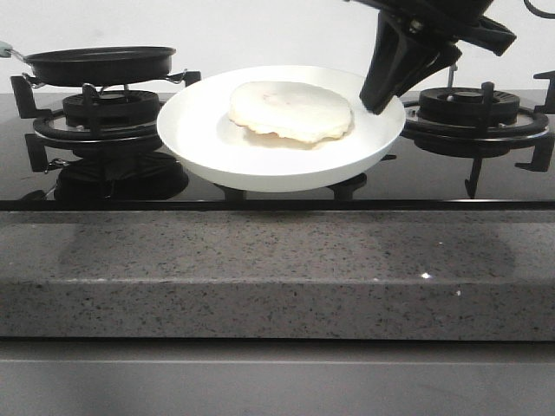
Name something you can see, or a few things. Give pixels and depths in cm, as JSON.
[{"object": "black pan with green handle", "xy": [86, 66], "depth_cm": 42.9}, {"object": "fried egg", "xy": [307, 107], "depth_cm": 53.6}, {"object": "white round plate", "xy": [280, 128], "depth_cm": 29.7}, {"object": "black glass gas cooktop", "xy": [471, 146], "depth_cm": 44.0}]
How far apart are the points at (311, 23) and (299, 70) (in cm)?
40.0
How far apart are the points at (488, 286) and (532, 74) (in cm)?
69.8
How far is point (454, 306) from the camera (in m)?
0.235
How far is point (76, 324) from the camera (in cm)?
24.4
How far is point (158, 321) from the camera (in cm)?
24.3
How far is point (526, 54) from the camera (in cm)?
75.6
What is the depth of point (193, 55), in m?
0.765
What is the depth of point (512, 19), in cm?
73.7
